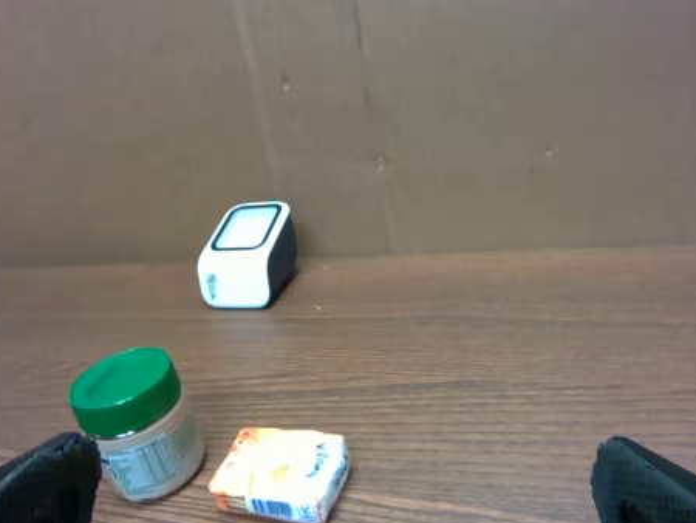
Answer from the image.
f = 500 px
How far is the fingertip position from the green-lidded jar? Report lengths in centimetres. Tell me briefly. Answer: About 25.4 cm.
